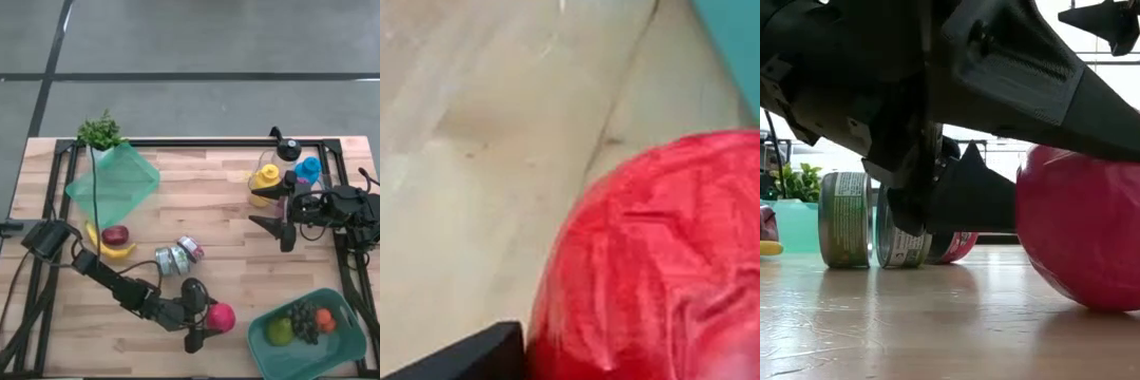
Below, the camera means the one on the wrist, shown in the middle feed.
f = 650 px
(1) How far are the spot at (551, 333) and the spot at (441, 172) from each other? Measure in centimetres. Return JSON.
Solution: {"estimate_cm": 10.0}
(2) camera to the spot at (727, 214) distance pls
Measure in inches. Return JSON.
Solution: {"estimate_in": 3.3}
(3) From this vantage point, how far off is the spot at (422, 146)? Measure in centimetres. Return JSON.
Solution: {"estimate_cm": 18.9}
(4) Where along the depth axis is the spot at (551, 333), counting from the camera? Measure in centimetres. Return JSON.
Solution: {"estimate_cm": 9.2}
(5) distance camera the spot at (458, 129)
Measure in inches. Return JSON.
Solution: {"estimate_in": 7.8}
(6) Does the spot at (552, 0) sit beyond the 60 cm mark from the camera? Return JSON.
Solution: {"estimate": false}
